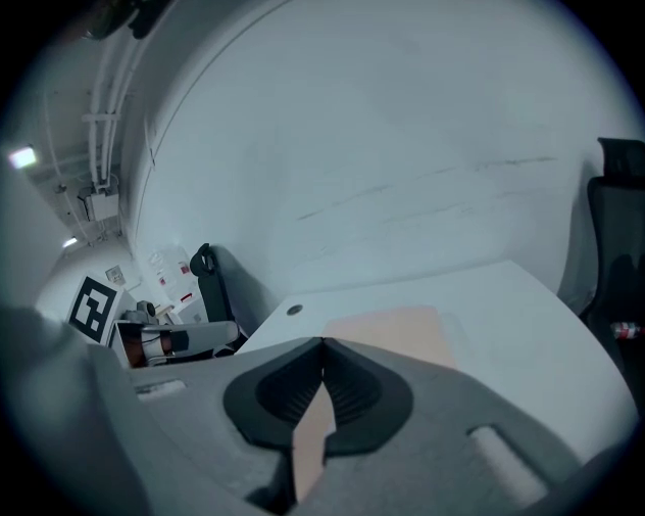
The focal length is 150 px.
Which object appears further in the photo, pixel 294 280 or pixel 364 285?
pixel 294 280

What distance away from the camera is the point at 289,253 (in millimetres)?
647

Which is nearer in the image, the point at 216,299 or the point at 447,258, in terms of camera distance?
the point at 447,258

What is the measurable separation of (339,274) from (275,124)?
63.0 centimetres

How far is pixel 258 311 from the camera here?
0.888 metres

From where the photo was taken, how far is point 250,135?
50.3 cm

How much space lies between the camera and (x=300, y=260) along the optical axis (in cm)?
63.6

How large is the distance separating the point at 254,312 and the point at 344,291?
0.654 m

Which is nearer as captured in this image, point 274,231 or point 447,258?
point 447,258

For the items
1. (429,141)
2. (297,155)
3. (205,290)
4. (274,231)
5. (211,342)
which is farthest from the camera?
(205,290)

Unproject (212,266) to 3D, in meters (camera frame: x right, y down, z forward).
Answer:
(-0.679, 0.049, 0.838)

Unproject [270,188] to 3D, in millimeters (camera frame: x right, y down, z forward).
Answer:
(-204, -275, 565)

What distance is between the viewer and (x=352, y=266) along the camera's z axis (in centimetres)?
56.5

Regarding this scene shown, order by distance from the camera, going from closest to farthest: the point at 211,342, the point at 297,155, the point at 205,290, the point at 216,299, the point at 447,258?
the point at 211,342 → the point at 447,258 → the point at 297,155 → the point at 216,299 → the point at 205,290

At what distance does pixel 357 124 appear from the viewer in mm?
384

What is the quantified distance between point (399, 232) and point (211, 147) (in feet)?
3.095

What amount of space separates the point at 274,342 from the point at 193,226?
94.8cm

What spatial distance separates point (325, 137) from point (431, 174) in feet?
1.155

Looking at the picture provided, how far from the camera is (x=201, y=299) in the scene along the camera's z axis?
1041mm

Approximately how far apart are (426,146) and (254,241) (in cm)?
75.8

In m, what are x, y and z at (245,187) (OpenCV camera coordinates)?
(-0.337, -0.309, 0.602)

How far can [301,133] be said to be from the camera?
1.467 ft

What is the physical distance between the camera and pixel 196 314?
0.989 metres
